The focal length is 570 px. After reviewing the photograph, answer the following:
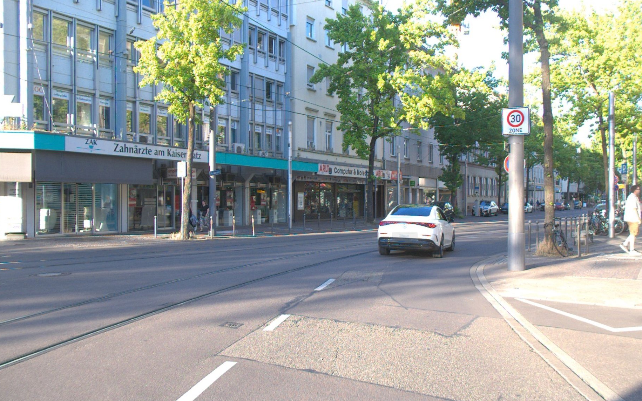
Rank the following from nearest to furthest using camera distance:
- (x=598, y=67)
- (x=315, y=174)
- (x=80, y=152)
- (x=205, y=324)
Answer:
(x=205, y=324)
(x=80, y=152)
(x=598, y=67)
(x=315, y=174)

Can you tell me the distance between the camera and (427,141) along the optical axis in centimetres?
6079

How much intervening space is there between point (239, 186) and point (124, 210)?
9.42 metres

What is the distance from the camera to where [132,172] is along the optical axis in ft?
81.9

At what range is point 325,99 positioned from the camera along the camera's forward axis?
43.0 metres

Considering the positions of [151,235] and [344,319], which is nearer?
[344,319]

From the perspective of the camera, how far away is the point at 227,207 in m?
35.3

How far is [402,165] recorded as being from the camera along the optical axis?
55220 mm

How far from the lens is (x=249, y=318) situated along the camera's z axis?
742 centimetres

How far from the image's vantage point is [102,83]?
2679cm

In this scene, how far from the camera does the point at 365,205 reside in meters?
41.4

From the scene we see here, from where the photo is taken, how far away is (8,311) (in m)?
7.84

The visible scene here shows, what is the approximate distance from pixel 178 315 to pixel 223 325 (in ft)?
2.98

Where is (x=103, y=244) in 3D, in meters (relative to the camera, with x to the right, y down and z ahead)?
(-8.16, 1.59, 21.29)

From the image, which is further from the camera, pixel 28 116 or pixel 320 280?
pixel 28 116

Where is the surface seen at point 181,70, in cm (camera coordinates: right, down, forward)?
(-597, -526, 2414)

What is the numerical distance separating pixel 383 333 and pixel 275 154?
1267 inches

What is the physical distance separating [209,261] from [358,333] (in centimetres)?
839

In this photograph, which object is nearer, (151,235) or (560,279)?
(560,279)

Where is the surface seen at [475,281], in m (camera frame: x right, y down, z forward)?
(3.12, 1.55, 11.43)

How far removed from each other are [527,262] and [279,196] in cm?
2656

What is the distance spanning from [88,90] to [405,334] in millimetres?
23480

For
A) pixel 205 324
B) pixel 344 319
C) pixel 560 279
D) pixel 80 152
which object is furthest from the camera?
pixel 80 152
